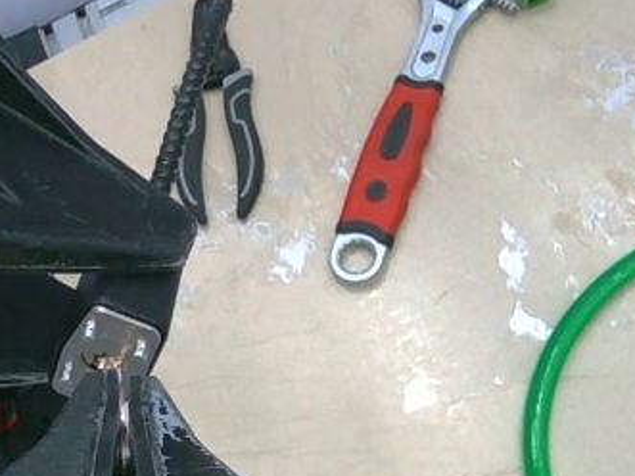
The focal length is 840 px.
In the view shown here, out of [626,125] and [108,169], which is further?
[626,125]

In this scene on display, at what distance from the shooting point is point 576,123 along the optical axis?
51.5 cm

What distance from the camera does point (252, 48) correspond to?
57.4 cm

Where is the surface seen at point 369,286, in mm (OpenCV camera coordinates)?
(27, 28, 496)

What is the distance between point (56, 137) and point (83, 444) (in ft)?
0.261

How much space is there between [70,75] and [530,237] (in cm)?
33.5

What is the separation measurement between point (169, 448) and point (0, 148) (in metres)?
0.078

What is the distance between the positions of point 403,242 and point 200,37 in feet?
0.667

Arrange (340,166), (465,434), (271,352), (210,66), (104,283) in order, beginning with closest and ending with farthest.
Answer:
(104,283) < (465,434) < (271,352) < (340,166) < (210,66)

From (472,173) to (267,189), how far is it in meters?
0.121

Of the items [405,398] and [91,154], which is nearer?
[91,154]

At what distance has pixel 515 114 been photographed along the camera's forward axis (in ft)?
1.718

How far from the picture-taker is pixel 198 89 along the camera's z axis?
0.559 meters

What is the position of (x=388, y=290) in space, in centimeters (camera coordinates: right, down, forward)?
(3.8, 3.0, 49.4)

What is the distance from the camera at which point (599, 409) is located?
17.83 inches

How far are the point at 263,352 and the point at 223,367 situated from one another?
2.5cm

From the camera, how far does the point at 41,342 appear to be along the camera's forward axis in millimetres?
173

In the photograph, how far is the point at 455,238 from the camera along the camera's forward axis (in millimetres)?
499

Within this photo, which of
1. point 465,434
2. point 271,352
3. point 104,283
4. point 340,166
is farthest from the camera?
point 340,166

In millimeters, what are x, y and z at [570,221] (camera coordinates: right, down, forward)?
(134, -9, 493)

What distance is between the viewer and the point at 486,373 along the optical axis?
46.8 centimetres

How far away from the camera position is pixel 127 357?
157mm
